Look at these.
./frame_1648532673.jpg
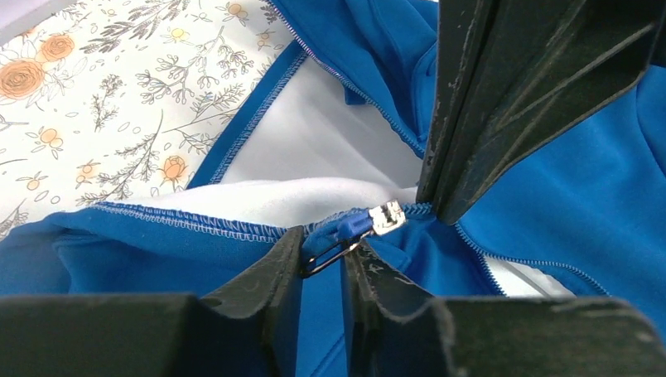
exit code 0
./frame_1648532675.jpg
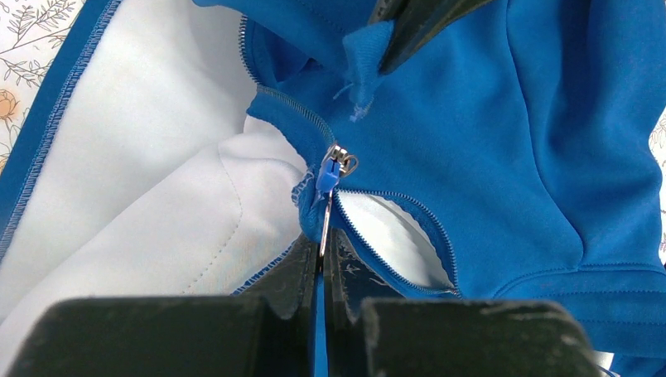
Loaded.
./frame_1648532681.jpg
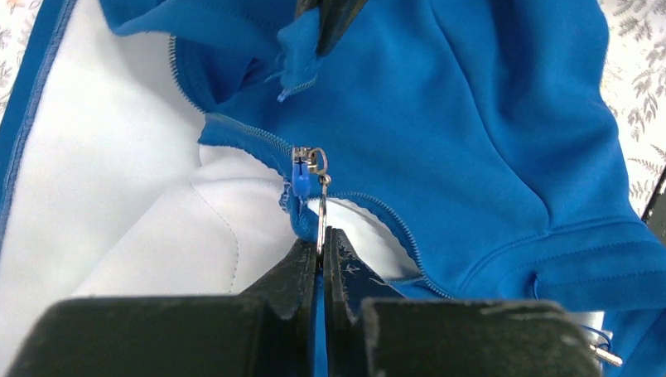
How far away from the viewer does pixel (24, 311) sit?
roughly 259 millimetres
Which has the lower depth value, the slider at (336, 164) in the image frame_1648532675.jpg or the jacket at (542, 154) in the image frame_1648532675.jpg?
the slider
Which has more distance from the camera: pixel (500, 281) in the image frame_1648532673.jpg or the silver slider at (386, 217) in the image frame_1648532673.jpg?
pixel (500, 281) in the image frame_1648532673.jpg
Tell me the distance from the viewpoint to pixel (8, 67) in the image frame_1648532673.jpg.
roughly 303 millimetres
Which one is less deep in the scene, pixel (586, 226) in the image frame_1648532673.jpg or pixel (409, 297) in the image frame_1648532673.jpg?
pixel (409, 297) in the image frame_1648532673.jpg
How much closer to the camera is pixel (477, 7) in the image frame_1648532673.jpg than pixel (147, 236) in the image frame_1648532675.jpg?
78 millimetres
